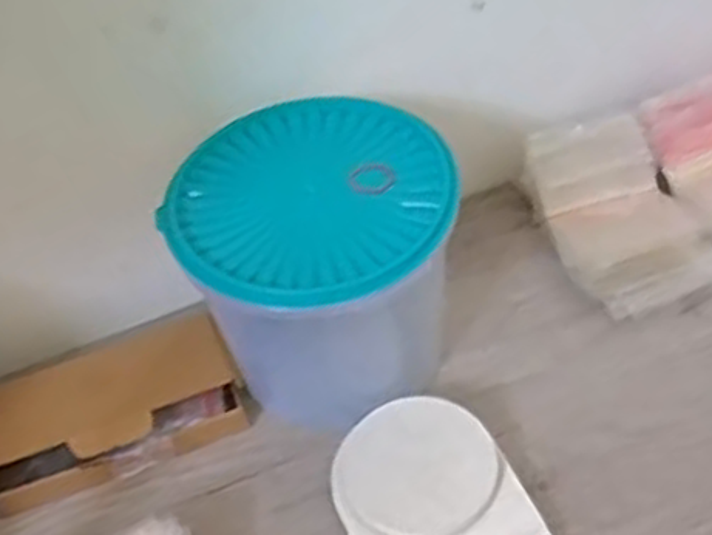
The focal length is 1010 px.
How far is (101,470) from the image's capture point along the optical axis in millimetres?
778

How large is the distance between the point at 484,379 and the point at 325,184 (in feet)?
0.715

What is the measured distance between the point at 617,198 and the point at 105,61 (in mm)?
464

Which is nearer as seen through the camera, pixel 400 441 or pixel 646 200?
pixel 400 441

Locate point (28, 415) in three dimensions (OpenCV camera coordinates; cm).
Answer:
(-25.9, 11.7, 80.1)

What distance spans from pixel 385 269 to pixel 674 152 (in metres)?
0.370

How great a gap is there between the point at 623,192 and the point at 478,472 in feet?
1.057

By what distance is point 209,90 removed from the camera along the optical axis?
2.500ft

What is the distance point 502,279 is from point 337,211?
0.758 feet

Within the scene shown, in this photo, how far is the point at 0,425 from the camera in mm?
794

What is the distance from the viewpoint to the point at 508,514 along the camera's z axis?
727 mm

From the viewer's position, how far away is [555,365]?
0.831 meters

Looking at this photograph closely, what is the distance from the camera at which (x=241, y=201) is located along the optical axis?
733 millimetres

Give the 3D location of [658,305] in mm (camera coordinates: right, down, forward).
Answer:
(251, 31, 841)

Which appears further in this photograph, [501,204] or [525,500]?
[501,204]

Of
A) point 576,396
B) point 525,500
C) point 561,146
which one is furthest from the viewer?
point 561,146

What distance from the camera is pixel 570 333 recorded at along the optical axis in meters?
0.846

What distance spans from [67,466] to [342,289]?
0.909ft

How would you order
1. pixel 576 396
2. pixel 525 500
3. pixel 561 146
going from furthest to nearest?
pixel 561 146 > pixel 576 396 > pixel 525 500

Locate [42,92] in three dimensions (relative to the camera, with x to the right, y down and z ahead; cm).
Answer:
(-22.3, -12.5, 72.2)

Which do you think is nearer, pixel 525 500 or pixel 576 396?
pixel 525 500

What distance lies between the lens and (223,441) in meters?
0.799

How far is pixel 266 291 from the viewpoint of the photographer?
675 mm
